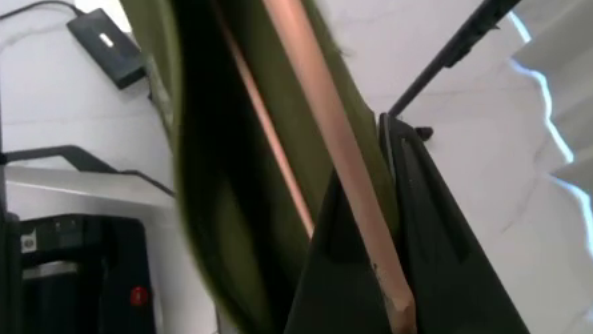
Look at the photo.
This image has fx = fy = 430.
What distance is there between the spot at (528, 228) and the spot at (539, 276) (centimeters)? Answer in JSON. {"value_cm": 14}
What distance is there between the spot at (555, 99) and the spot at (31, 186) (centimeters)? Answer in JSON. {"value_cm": 142}
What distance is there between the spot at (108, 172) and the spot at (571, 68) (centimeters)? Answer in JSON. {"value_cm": 130}
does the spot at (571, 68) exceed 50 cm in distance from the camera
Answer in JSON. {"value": true}
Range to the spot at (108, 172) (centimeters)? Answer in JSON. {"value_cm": 84}
